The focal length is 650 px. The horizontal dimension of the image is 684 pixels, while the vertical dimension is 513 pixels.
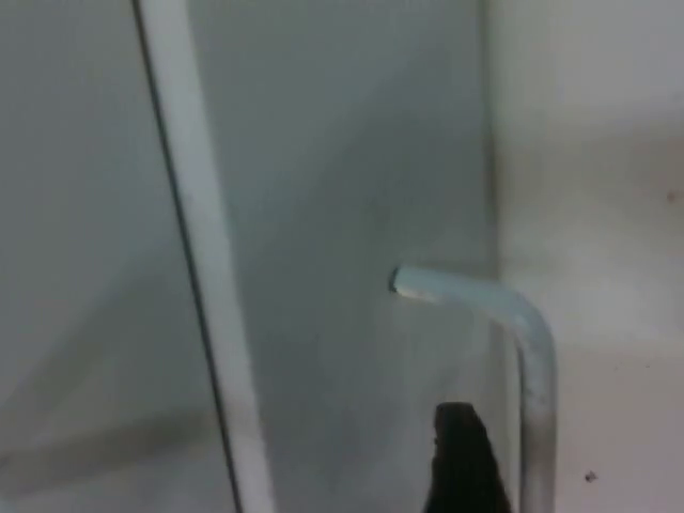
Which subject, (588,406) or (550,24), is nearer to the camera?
(550,24)

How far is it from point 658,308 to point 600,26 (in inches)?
2.50

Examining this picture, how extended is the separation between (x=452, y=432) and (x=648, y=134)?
8.1 cm

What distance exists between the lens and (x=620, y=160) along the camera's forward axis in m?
0.15

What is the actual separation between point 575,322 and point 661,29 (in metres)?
0.07

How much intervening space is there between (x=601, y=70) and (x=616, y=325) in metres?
0.06

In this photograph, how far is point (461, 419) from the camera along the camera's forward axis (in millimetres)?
108

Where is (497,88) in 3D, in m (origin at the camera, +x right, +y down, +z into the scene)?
(0.036, -0.043, 0.159)

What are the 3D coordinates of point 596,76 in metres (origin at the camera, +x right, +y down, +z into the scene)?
(0.054, -0.042, 0.143)

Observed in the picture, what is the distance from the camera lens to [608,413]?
0.547 ft

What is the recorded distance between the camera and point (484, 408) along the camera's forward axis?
0.535 ft

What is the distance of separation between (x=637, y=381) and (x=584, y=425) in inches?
0.84

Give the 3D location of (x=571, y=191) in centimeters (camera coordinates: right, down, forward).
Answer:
(5.3, -1.8, 15.5)

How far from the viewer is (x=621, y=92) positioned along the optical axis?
0.14m

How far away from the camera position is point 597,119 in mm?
146

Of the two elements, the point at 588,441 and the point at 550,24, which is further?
the point at 588,441

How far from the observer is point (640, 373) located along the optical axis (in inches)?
6.21

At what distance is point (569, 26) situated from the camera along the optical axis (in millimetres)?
144

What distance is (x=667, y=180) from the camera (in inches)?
5.53

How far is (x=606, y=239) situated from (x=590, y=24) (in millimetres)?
48
